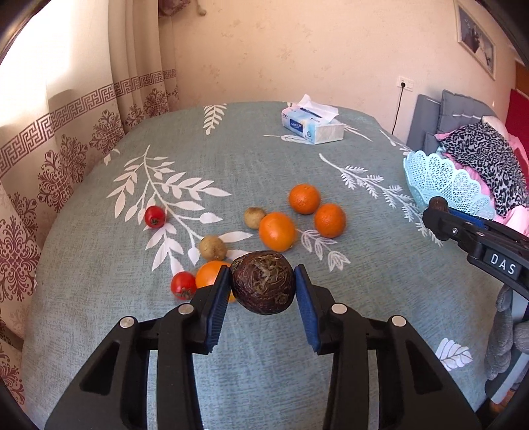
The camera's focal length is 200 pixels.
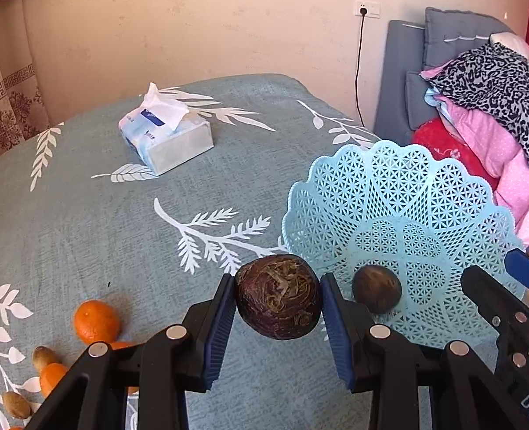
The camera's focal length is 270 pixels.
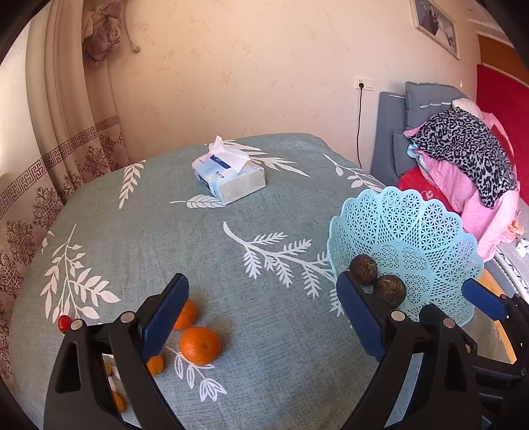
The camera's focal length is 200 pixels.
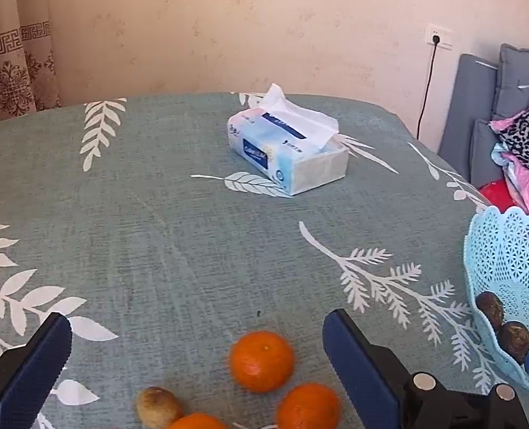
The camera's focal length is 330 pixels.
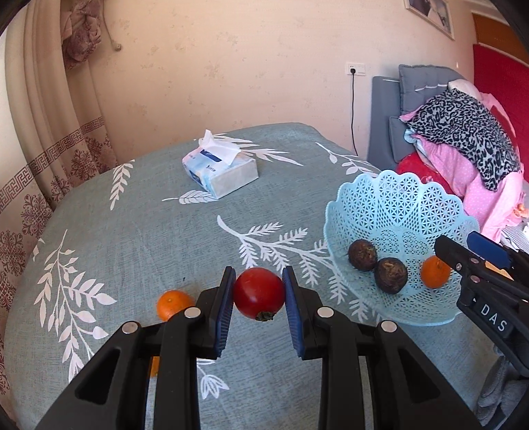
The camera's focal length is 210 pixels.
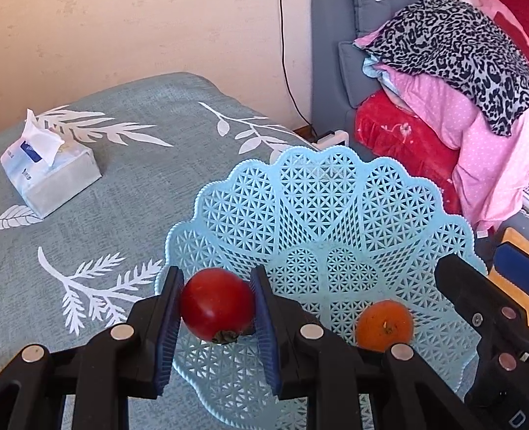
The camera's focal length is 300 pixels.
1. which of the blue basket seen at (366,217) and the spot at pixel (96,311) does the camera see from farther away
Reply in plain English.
Comparing the spot at pixel (96,311) and the blue basket seen at (366,217), the more distant object is the blue basket seen at (366,217).
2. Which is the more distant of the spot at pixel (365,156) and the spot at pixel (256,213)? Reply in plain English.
Of the spot at pixel (365,156) and the spot at pixel (256,213), the one sitting further away is the spot at pixel (365,156).
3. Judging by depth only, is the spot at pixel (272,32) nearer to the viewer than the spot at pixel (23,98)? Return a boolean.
False
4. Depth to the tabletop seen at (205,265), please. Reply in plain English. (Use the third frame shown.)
The distance between the lens and the tabletop seen at (205,265) is 25.2 cm.
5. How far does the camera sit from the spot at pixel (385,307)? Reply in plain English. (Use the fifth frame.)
The photo places the spot at pixel (385,307) at a depth of 16.6 cm.
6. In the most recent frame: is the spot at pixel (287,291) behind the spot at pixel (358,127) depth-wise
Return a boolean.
False
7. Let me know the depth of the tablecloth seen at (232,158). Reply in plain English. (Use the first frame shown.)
The distance from the camera to the tablecloth seen at (232,158) is 34.5 cm.
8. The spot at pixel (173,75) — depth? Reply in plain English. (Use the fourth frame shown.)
The spot at pixel (173,75) lies at roughly 100.8 cm from the camera.
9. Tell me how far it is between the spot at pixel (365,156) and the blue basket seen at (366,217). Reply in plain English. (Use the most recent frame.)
The vector from the spot at pixel (365,156) to the blue basket seen at (366,217) has a length of 126.7 cm.
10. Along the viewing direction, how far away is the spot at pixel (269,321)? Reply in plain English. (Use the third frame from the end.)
The photo places the spot at pixel (269,321) at a depth of 23.2 cm.
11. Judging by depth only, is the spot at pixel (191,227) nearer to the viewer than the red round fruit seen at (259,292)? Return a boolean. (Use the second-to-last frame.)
False
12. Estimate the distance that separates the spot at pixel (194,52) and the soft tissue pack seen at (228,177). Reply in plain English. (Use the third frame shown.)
From the spot at pixel (194,52) to the soft tissue pack seen at (228,177) it is 92.8 cm.
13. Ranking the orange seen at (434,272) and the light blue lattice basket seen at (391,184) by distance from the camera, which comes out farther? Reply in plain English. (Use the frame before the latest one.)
Comparing the orange seen at (434,272) with the light blue lattice basket seen at (391,184), the object at greater depth is the light blue lattice basket.
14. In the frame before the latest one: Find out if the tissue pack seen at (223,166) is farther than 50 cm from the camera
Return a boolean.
False
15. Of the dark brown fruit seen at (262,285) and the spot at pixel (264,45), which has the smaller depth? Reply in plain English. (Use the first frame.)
When the dark brown fruit seen at (262,285) and the spot at pixel (264,45) are compared by distance to the camera, the closer is the dark brown fruit seen at (262,285).
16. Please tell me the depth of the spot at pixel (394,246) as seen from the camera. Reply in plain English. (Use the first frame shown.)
Along the camera's viewing axis, the spot at pixel (394,246) is 21.8 cm out.
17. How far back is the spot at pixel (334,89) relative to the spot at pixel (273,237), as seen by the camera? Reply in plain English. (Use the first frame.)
The additional distance from the camera to the spot at pixel (334,89), beyond the spot at pixel (273,237), is 82.3 cm.
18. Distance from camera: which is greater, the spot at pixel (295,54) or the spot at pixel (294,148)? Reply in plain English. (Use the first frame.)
Of the spot at pixel (295,54) and the spot at pixel (294,148), the one sitting further away is the spot at pixel (295,54).
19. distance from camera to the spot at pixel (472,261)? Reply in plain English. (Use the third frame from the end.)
As far as I can tell, the spot at pixel (472,261) is 27.4 cm from the camera.
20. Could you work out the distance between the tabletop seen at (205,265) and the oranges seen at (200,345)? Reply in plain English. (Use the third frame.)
The direct distance between the tabletop seen at (205,265) and the oranges seen at (200,345) works out to 11.8 cm.
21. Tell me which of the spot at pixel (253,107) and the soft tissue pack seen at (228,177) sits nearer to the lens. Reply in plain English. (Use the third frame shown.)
Of the spot at pixel (253,107) and the soft tissue pack seen at (228,177), the shallower in depth is the soft tissue pack seen at (228,177).
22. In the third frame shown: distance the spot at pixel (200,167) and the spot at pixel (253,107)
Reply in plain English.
A string stretched from the spot at pixel (200,167) to the spot at pixel (253,107) would measure 82.9 cm.
